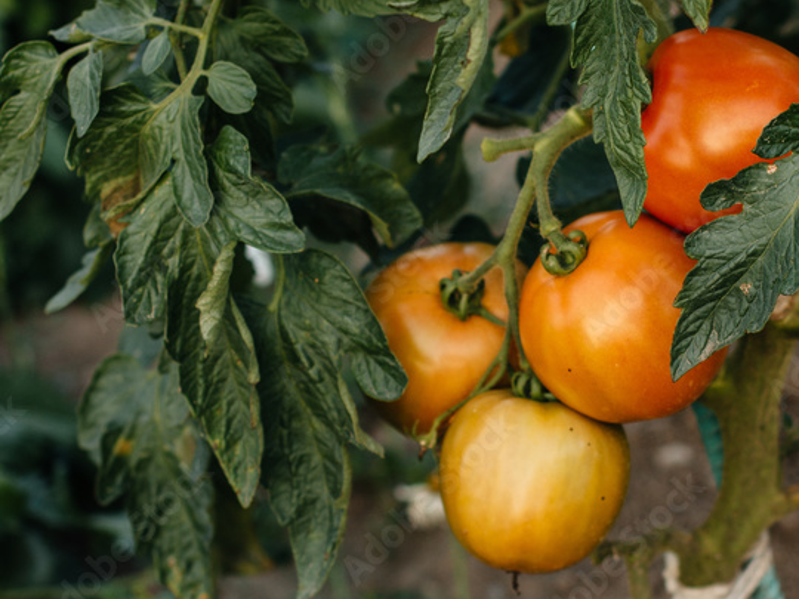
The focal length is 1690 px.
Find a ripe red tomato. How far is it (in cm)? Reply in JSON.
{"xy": [613, 323], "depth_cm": 55.4}
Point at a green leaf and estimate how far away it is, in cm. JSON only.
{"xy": [315, 401], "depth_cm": 59.2}
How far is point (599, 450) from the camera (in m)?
0.589
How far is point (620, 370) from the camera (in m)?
0.560
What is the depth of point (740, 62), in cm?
54.7
